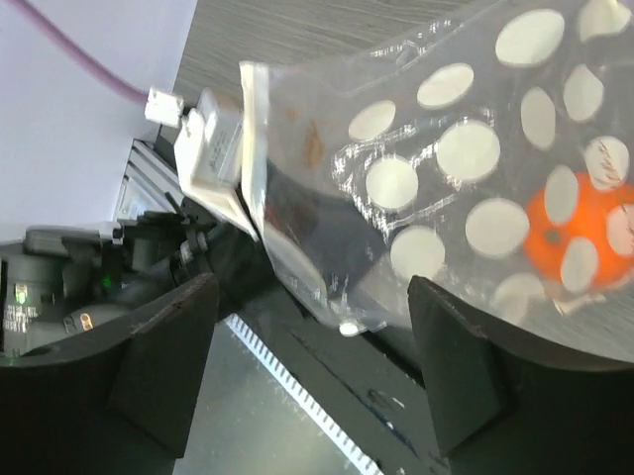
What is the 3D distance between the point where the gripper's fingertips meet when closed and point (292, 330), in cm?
33.8

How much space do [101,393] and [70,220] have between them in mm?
772

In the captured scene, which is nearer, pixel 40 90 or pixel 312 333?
pixel 312 333

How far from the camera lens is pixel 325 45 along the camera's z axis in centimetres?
44.0

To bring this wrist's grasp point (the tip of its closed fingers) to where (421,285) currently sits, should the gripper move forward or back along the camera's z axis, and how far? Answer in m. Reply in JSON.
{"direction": "back", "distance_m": 0.018}

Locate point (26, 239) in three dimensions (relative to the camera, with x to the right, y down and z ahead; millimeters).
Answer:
(-189, 2, 248)

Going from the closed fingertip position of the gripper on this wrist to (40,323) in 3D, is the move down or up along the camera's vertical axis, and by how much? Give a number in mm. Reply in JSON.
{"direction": "down", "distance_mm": 32}

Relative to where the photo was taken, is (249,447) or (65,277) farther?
(249,447)

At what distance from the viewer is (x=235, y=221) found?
0.724ft

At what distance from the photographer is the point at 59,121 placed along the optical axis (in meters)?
0.618

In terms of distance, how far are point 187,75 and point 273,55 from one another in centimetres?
19.3

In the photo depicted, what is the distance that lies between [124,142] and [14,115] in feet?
0.548

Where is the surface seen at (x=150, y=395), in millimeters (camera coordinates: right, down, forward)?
(-39, 37, 90)

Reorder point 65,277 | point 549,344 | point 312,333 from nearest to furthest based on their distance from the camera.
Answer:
point 549,344 < point 65,277 < point 312,333

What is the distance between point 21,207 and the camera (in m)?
0.645

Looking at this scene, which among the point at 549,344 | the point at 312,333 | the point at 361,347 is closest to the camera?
the point at 549,344

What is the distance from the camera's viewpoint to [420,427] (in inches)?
14.58

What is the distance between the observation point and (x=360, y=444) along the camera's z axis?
1.351ft

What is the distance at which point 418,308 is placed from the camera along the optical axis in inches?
5.20

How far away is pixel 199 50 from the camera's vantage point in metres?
0.593

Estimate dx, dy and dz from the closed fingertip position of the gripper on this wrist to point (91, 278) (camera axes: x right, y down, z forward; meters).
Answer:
(-0.142, 0.009, 0.096)

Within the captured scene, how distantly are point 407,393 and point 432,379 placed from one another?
0.290 meters

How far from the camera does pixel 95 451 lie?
73 mm

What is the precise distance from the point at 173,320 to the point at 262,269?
14.3 cm

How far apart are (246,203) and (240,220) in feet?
0.034

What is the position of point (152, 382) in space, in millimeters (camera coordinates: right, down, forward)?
(-39, 34, 90)
